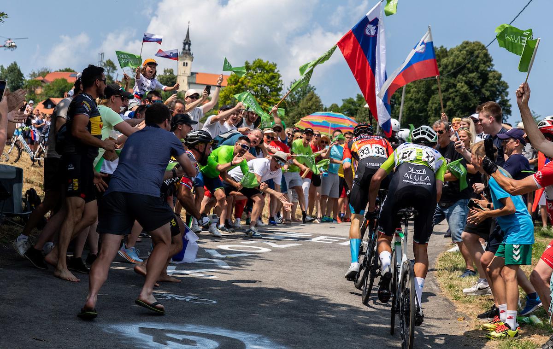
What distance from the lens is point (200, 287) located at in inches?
290

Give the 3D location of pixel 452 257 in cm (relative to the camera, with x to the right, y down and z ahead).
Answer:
(314, 147, 1079)

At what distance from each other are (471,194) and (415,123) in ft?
216

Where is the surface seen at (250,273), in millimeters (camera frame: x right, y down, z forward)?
(-360, 1397, 8523)

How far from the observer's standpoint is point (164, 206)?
591 centimetres

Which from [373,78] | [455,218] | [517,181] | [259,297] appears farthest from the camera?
[373,78]

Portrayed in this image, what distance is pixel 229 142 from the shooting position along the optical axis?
1300cm

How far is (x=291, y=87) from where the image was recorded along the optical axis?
1351cm

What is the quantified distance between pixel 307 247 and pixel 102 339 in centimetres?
725

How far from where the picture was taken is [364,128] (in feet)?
28.7

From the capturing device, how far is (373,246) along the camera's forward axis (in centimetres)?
759

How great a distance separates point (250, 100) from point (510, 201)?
8.67m

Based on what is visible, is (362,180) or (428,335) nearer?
(428,335)

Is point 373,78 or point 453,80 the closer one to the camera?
point 373,78

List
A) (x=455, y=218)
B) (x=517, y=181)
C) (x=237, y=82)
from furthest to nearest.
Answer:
(x=237, y=82)
(x=455, y=218)
(x=517, y=181)

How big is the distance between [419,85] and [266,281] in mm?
67382

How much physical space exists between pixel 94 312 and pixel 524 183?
3.94m

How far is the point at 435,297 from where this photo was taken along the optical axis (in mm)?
8109

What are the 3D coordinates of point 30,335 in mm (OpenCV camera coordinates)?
(-1903, 1250, 4691)

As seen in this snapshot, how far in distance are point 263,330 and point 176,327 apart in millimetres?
788

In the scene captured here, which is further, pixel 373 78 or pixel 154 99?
pixel 373 78

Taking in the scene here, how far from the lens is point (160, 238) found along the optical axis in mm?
5930

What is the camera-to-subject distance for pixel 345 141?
56.9 feet
